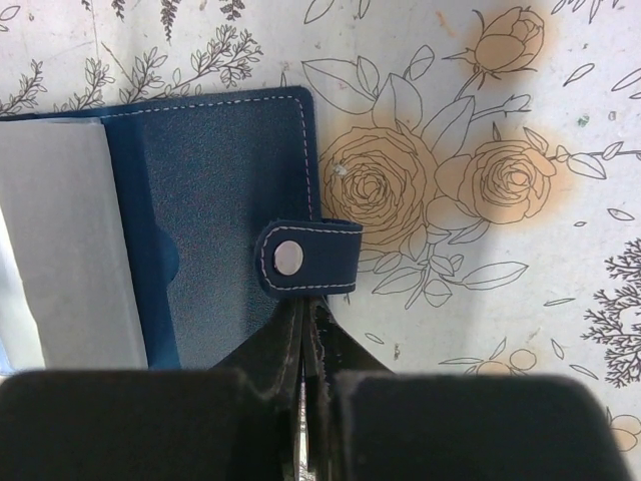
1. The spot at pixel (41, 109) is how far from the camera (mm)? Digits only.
154
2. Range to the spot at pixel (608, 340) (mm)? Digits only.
142
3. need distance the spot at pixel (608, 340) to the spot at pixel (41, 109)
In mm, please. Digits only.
212
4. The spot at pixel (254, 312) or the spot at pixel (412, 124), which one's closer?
spot at pixel (412, 124)
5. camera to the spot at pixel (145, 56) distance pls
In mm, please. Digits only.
143
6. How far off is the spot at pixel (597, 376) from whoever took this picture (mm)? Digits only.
146
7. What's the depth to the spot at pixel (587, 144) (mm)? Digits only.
129
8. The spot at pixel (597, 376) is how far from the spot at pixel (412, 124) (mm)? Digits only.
104
